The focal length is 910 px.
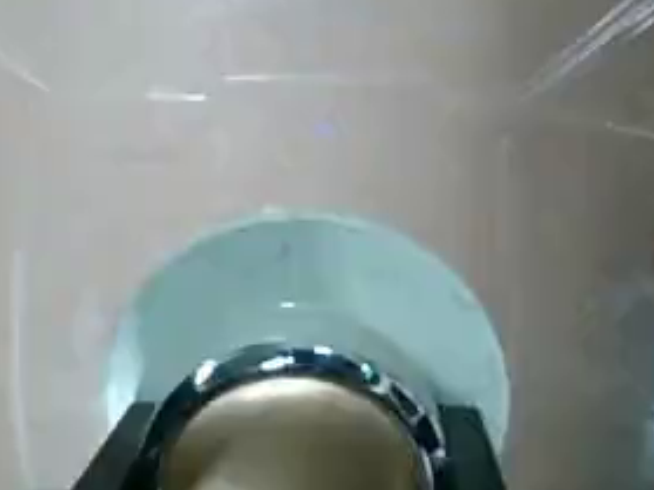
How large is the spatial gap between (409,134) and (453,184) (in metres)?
0.029

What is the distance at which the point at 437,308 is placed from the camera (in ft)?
0.523

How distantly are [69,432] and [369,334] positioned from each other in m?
0.287

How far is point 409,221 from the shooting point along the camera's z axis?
0.398m

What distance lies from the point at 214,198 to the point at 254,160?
0.025m

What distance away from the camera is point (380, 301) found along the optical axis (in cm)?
15.7

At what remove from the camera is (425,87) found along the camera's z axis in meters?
0.370

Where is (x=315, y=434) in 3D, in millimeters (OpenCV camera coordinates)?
(-2, 27, 135)

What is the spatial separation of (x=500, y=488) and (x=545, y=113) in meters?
0.256

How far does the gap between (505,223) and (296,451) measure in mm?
264

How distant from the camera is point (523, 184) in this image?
1.232 ft

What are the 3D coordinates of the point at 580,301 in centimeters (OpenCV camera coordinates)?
(9.8, 2.1, 35.2)

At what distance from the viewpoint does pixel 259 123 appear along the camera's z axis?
0.378 metres

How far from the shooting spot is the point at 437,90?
1.215 ft

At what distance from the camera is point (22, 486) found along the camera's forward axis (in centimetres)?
40.9

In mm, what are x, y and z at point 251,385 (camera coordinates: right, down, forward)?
(-11, 20, 135)

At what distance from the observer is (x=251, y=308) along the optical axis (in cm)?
15.4
